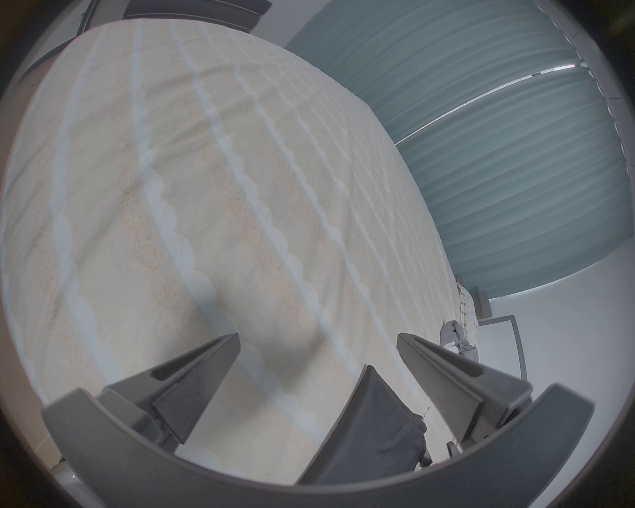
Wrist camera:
<question>Can you estimate how far the spot at pixel (446, 211) is from the spot at pixel (320, 294) (inches)? Leave out the unit.</question>
<answer>60.7</answer>
<question>Is the spot at pixel (256, 151) nearer the camera than the spot at pixel (237, 198) is? True or false?</question>
<answer>false</answer>
<question>How far into the scene is the spot at pixel (320, 294), counting from the camera (inches)? Leave out the unit.</question>
<answer>6.6</answer>
<question>Roughly how far is the spot at pixel (406, 232) from the spot at pixel (237, 198) in the actual scene (inches)? Leave out the unit.</question>
<answer>16.4</answer>
<question>Quick sanity check: the spot at pixel (395, 356) more than 14 inches out from the camera? True or false?</question>
<answer>false</answer>
<question>what depth is the spot at pixel (446, 211) at
I need it in inches. Leave out the unit.</question>
<answer>47.1</answer>
<question>How far is the spot at pixel (249, 282) from where the picture was taken (inches)? Leave out the unit.</question>
<answer>4.9</answer>
